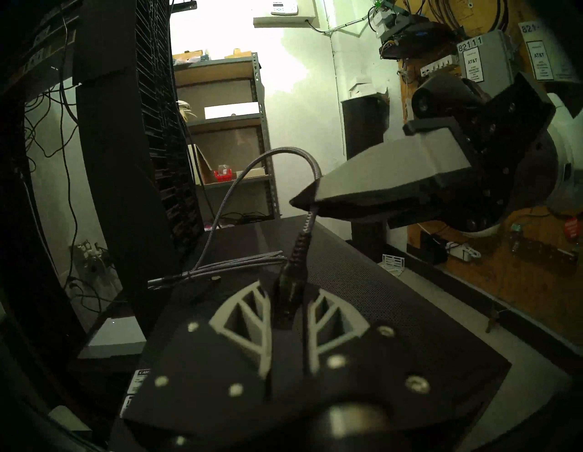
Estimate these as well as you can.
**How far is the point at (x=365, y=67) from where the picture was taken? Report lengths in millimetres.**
1564 millimetres

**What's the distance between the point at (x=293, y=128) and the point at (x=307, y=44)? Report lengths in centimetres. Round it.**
67 centimetres

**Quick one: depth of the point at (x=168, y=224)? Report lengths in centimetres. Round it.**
42 centimetres

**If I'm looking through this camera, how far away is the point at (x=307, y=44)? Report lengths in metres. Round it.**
1.54 metres

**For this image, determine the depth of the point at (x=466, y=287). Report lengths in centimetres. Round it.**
104 centimetres

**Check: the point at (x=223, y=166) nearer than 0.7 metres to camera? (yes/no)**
no

